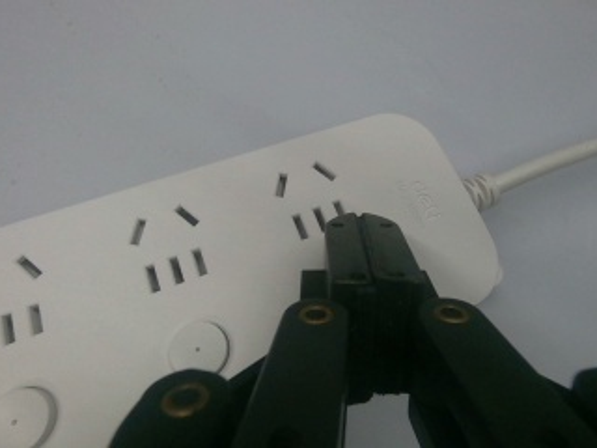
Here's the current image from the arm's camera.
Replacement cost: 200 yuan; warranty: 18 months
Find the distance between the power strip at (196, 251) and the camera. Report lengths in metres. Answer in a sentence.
The power strip at (196, 251) sits 0.113 m from the camera.
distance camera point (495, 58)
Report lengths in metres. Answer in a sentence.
From where the picture was taken, point (495, 58) is about 0.186 m away.
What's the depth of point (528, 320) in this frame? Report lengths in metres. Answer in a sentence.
Point (528, 320) sits 0.141 m from the camera.
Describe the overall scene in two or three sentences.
A white power strip with several sockets and round buttons lies on a plain, pale grey surface, with its cord leading off to the right. A black gripper with brass-coloured rings at its joints reaches in from the bottom, its closed jaws over the strip near one of the sockets.
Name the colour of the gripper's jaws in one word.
Black
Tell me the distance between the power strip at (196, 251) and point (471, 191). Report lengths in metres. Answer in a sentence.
The direct distance between the power strip at (196, 251) and point (471, 191) works out to 0.091 m.
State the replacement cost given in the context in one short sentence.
The replacement cost is 200 yuan.
